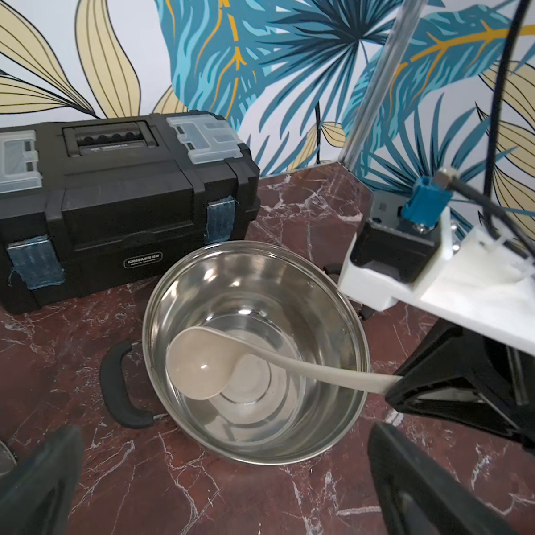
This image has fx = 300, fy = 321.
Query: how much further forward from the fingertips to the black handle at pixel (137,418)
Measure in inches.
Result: 4.7 in.
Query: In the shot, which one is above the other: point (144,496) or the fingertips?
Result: The fingertips.
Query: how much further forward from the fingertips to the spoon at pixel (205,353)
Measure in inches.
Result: 8.0 in.
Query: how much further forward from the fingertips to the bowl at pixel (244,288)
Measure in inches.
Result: 13.1 in.
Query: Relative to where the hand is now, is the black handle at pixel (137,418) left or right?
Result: Left.
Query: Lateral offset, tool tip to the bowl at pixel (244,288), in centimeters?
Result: 3.1 cm right.
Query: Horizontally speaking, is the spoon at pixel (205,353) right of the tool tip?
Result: No.
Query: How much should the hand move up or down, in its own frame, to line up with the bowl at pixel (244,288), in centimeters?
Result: 14.8 cm down.
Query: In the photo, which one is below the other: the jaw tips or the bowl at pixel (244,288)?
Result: The jaw tips.
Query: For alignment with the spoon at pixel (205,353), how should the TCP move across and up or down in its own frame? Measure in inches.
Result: 0.8 in left; 6.0 in down.
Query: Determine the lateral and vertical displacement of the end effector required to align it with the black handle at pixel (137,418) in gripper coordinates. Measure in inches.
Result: 3.1 in left; 5.8 in down.
